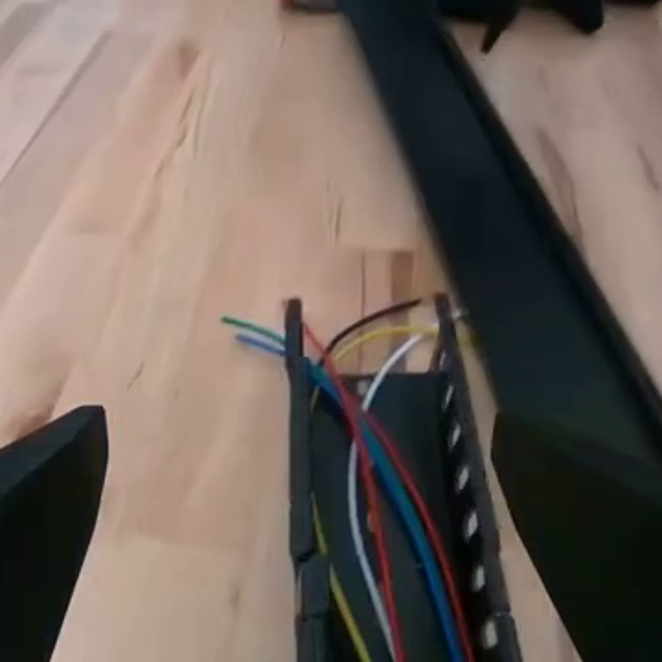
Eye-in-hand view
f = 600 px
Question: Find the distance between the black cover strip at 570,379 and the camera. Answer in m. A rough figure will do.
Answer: Roughly 0.21m

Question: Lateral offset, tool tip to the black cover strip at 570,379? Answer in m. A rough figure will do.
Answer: Right by 0.10m

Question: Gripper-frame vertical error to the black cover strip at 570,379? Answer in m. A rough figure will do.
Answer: Down by 0.03m

